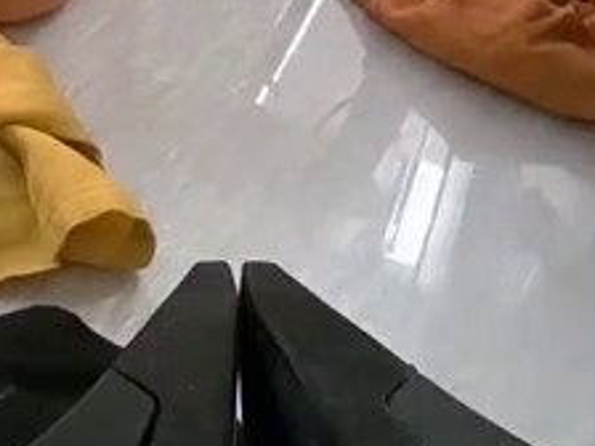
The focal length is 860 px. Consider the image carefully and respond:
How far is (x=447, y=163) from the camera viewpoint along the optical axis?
438 mm

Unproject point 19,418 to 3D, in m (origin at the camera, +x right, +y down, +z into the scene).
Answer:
(-0.090, 0.063, 0.273)

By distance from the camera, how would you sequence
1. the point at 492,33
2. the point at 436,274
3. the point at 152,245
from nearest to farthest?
the point at 152,245, the point at 436,274, the point at 492,33

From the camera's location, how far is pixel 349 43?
0.491 metres

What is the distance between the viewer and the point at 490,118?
46.8cm

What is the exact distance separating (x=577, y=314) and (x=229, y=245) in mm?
150

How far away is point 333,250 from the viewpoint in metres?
0.388

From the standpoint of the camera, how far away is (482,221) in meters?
0.416

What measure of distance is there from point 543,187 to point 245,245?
0.154m

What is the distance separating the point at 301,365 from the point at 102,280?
28.7 cm

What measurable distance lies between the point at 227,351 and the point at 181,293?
17 millimetres

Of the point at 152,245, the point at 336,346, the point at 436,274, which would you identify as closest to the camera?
the point at 336,346

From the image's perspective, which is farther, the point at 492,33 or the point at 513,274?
the point at 492,33

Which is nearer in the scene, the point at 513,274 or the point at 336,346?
the point at 336,346

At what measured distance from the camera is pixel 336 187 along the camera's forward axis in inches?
16.32

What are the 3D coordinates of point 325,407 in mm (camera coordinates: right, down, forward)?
(2, 14, 70)

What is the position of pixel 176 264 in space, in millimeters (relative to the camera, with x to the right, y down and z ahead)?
(-52, 17, 366)

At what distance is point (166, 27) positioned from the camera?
1.550ft

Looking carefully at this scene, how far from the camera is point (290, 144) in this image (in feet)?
1.401

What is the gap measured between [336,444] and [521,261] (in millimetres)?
350

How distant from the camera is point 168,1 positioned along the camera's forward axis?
49.0 cm

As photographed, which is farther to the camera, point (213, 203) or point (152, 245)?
point (213, 203)

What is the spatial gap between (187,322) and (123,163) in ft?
1.061
